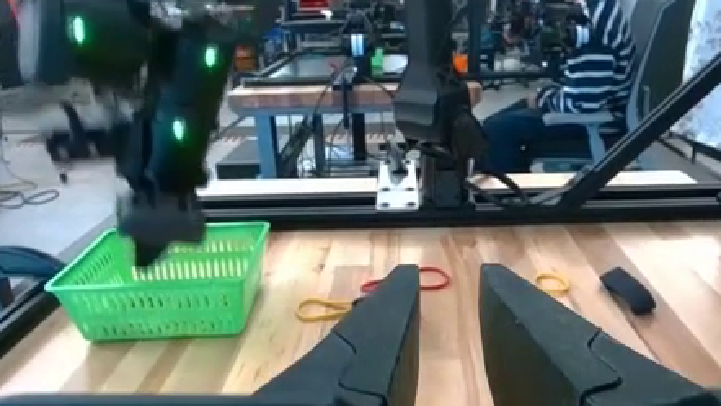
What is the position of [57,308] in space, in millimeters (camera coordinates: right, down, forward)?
(-270, 95, 496)

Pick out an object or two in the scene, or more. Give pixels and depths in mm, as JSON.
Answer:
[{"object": "seated person", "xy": [583, 39], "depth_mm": 1597}]

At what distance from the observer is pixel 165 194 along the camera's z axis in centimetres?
37.1

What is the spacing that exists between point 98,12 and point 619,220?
0.544 m

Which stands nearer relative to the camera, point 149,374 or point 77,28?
point 77,28

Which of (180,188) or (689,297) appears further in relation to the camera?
(689,297)

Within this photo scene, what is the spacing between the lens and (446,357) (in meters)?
0.390

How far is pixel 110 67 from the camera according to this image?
1.145 ft

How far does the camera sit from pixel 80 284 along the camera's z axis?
1.479 ft

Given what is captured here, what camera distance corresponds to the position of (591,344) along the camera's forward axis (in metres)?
0.068

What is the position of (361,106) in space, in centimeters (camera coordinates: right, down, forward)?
(0.6, -29.2, 160.8)

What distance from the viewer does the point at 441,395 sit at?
35.4 centimetres

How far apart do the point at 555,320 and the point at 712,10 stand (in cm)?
379.0

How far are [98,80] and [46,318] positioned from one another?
24.3cm

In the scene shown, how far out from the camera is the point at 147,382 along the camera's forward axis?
39.2cm

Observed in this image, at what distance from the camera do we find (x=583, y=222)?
595 millimetres

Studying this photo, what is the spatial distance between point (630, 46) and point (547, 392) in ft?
6.035
